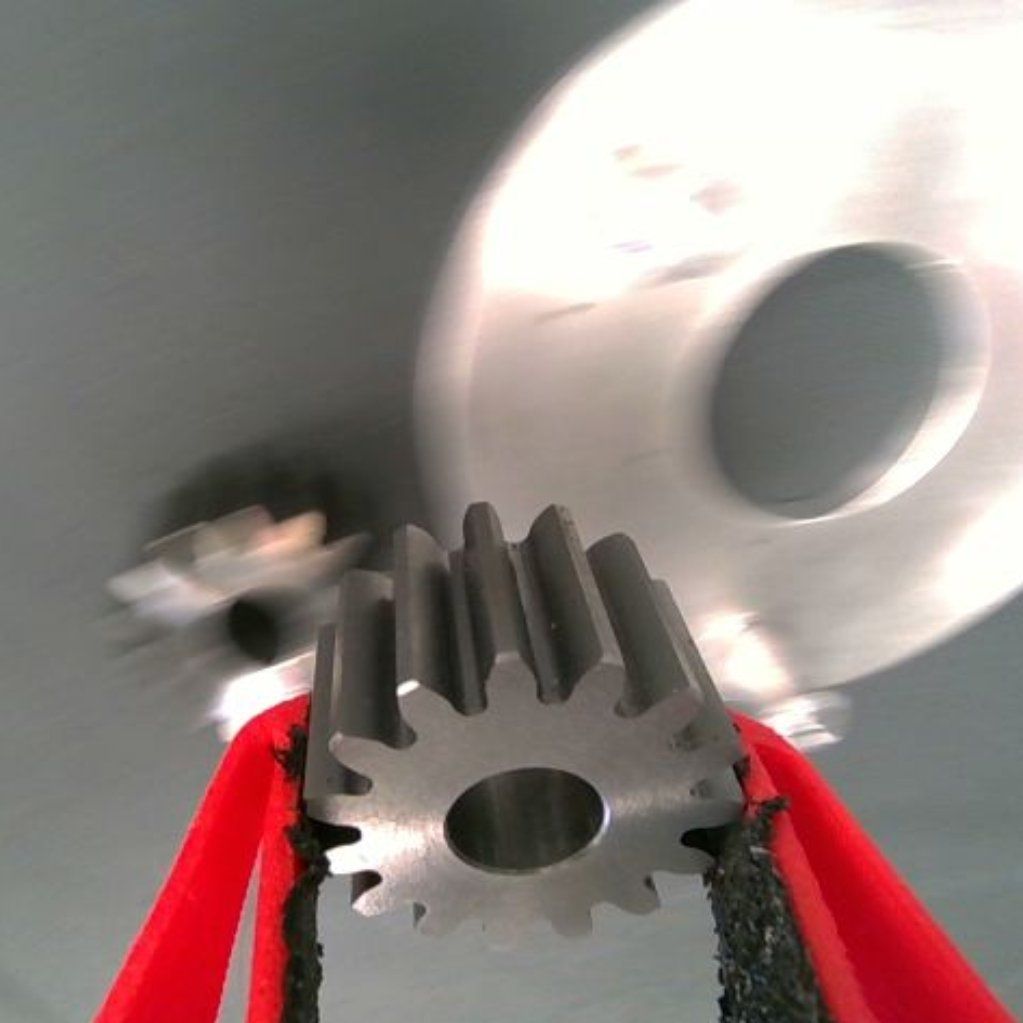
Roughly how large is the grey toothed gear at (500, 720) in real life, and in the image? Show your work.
Physical span ≈ 3.9 cm
Edge pixels: (312, 720), (727, 720)
Span in pixels = 727 - 312 = 415 px
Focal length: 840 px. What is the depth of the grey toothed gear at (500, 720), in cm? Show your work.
Depth = focal length × physical span / span in pixels = 840 × 3.9 / 415 = 7.9 cm
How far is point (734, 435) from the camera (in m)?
0.148
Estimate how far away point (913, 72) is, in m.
0.120
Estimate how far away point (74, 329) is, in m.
0.131
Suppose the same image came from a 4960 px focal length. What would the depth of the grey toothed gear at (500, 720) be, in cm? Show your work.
Depth = focal length × physical span / span in pixels = 4960 × 3.9 / 415 = 46.6 cm
